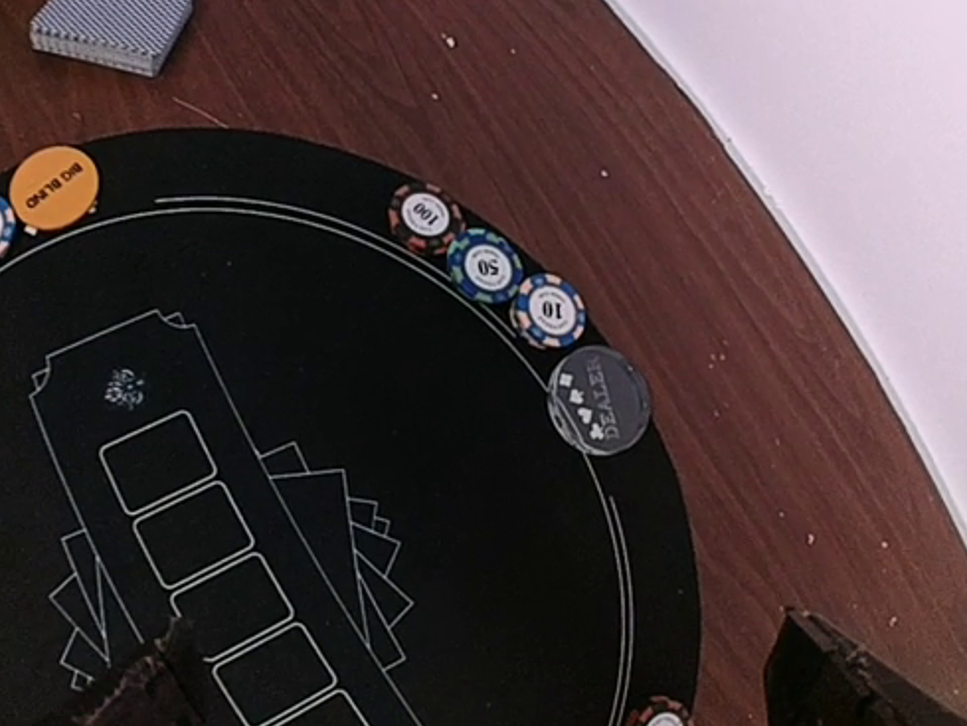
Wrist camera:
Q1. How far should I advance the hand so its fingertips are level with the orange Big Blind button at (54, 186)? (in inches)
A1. 8.8 inches in the pointing direction.

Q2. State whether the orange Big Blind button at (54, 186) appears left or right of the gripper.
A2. It's left for the orange Big Blind button at (54, 186).

